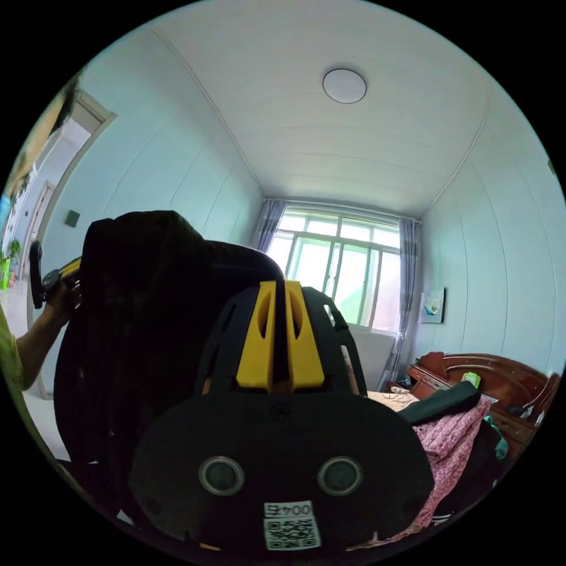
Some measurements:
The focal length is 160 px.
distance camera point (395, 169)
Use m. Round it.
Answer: About 1.4 m
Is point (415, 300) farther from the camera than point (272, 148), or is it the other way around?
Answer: Point (415, 300)
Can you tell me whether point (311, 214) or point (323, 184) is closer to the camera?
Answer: Point (323, 184)
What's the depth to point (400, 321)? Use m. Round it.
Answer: About 2.0 m
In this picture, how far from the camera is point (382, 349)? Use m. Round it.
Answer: About 2.0 m
